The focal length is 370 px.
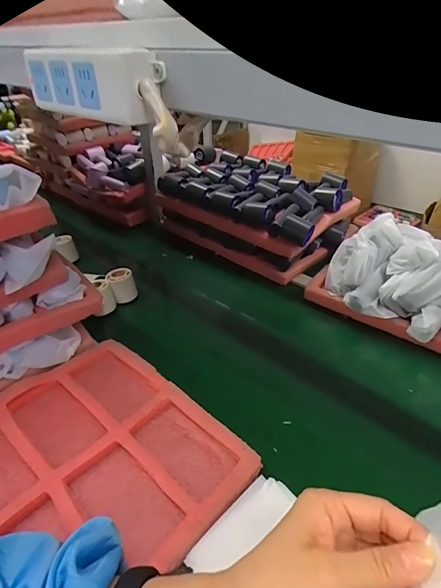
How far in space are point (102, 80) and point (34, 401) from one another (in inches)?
17.60

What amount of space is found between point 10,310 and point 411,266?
2.227 ft

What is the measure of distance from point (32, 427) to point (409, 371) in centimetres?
65.4

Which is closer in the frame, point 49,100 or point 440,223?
point 49,100

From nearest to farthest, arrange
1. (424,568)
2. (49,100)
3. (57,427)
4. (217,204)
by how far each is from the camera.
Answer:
(424,568), (49,100), (57,427), (217,204)

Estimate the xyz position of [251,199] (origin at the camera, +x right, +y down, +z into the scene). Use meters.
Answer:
(0.073, -0.220, 0.854)

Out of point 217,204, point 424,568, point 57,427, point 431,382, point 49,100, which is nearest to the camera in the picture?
point 424,568

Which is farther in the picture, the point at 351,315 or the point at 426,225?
the point at 426,225

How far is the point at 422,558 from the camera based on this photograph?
19.8 centimetres

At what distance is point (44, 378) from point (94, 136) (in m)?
1.050

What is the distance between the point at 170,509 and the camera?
414 millimetres

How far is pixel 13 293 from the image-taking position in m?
0.510

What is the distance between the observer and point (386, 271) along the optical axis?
0.709 metres

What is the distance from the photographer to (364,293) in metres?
0.679

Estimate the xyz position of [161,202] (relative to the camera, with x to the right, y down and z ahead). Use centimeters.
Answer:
(-17.3, -26.7, 107.5)

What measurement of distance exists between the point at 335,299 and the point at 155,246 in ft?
2.046

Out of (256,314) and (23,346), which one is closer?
(23,346)

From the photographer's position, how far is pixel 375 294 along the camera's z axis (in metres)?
0.690

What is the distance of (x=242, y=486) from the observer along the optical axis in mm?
420

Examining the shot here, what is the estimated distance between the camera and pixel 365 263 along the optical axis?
2.271ft

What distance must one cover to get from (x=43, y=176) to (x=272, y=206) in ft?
3.609

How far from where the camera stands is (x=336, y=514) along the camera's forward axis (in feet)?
0.735

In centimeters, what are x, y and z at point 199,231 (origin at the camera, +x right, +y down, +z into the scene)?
(-5.6, -16.7, 98.0)
